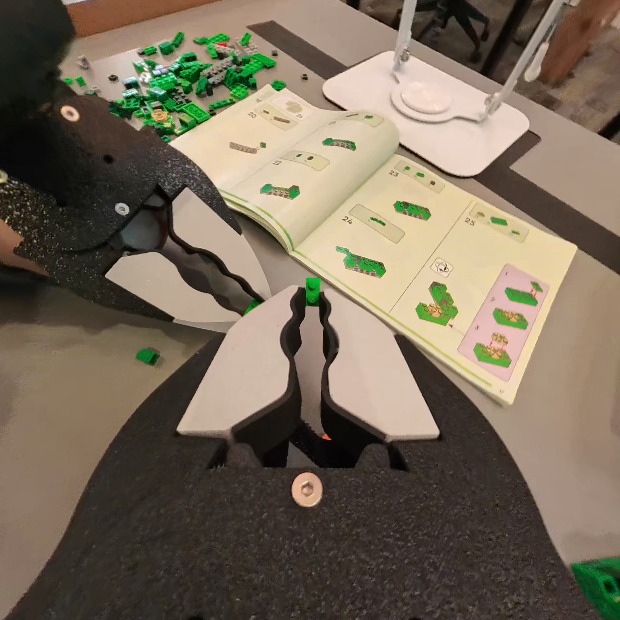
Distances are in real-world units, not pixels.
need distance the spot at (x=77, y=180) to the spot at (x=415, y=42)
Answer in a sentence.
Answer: Going straight from the spot at (x=77, y=180) to the spot at (x=415, y=42) covers 52.2 cm.
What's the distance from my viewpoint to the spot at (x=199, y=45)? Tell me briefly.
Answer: The spot at (x=199, y=45) sits 36.3 cm from the camera.
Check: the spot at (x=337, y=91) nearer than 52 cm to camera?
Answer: Yes
